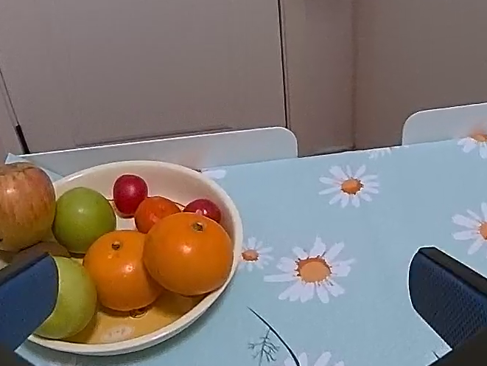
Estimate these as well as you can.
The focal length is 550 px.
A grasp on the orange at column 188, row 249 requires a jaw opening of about 5.8 cm.
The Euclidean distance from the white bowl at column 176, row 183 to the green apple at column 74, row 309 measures 17.0 cm.
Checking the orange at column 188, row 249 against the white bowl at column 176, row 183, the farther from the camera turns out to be the white bowl.
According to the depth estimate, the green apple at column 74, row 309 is 32.3 cm from the camera.
